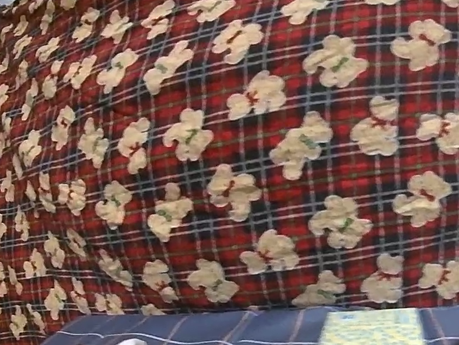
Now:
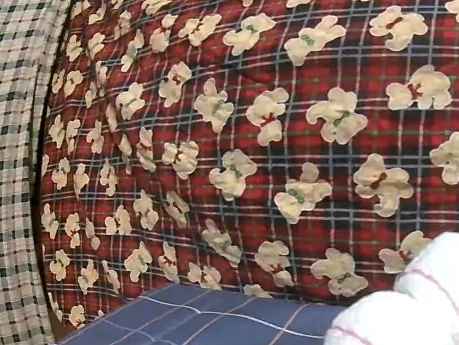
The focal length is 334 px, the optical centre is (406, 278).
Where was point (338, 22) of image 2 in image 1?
[188, 46]
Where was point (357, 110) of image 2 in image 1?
[204, 126]
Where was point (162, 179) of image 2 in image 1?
[61, 218]
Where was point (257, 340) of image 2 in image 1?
out of view
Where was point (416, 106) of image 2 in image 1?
[254, 112]
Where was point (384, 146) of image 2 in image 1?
[229, 155]
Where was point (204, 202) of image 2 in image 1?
[95, 234]
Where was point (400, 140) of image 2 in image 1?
[243, 147]
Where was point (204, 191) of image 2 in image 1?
[94, 223]
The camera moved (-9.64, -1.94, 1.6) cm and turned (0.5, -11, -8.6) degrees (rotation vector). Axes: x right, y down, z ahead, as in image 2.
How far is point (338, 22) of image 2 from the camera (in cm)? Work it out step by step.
Match in image 1: (188, 46)
Lens distortion: too large to triangulate
Estimated depth ≈ 32.5 cm
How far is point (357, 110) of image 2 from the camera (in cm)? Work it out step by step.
Match in image 1: (204, 126)
Lens distortion: too large to triangulate
Estimated depth ≈ 35.5 cm
